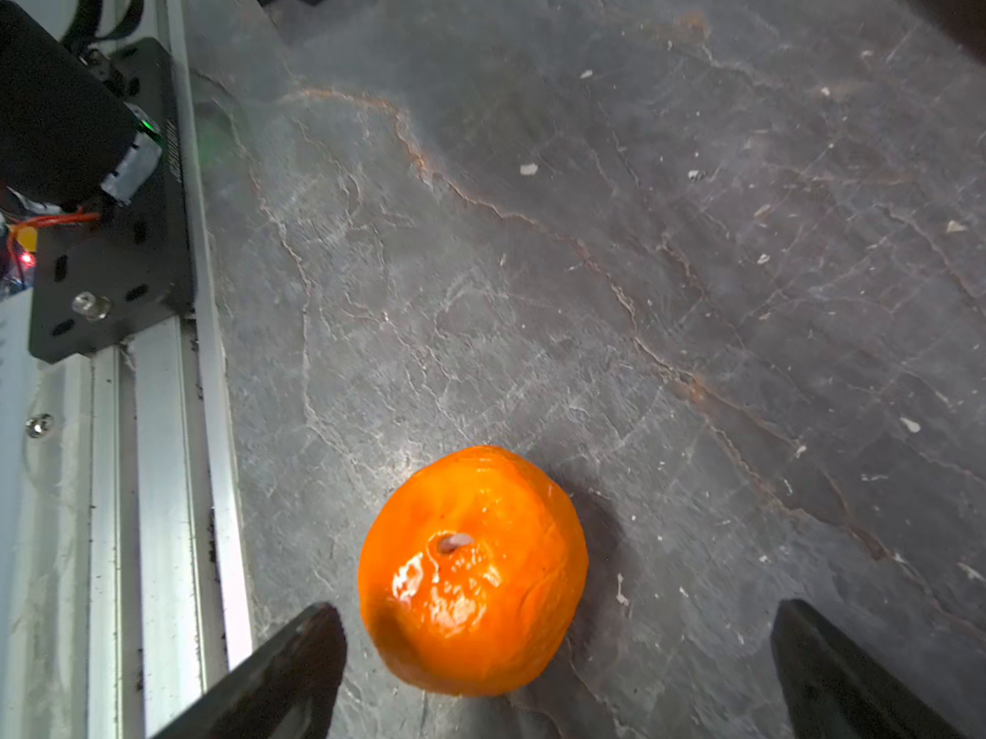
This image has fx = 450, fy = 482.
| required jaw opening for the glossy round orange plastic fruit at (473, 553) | 5.5 centimetres |
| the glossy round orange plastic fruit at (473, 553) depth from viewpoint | 10.4 centimetres |
